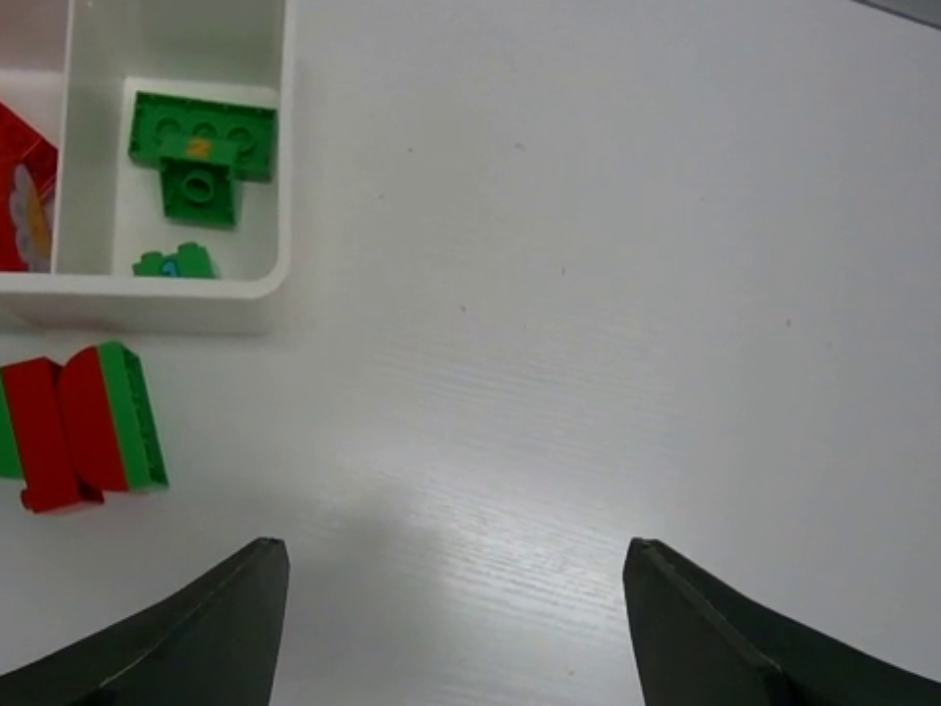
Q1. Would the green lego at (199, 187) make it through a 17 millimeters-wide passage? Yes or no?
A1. no

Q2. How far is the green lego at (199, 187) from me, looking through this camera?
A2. 350 millimeters

